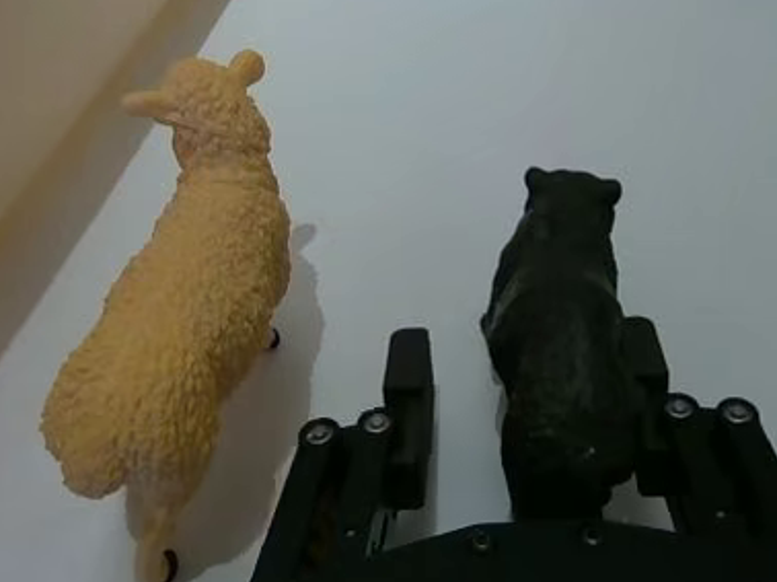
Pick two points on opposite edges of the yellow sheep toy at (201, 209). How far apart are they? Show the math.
True size ~ 8.9 cm
Edges: (127, 487), (245, 50)
Size in pixels = sqrt((245 - 127)**2 + (487 - 50)**2) = 453 px
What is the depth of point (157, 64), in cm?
26.6
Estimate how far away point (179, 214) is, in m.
0.15
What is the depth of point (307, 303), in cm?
20.9
